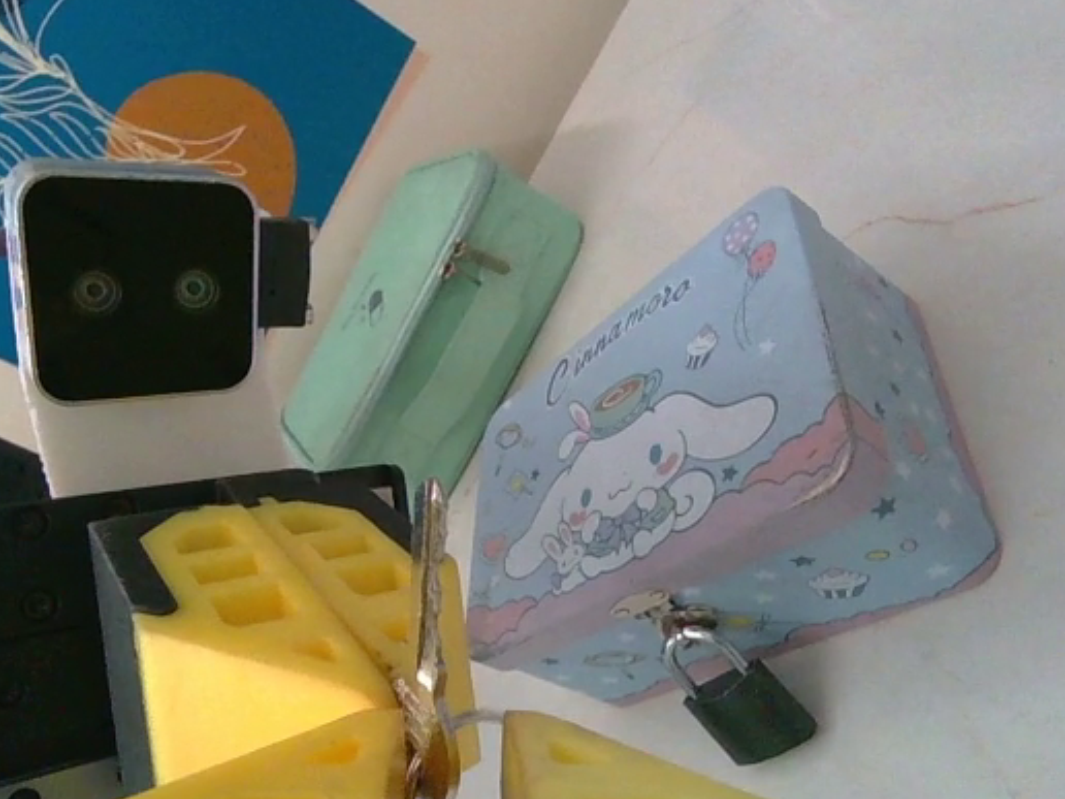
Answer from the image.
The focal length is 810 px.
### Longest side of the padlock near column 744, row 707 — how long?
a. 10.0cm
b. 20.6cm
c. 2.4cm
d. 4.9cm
d. 4.9cm

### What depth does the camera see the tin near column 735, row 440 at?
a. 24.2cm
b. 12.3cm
a. 24.2cm

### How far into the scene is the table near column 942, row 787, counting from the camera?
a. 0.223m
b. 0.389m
a. 0.223m

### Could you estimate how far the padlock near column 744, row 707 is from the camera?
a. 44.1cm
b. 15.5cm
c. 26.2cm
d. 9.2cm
c. 26.2cm

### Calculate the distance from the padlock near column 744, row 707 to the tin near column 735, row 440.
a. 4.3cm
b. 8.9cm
b. 8.9cm

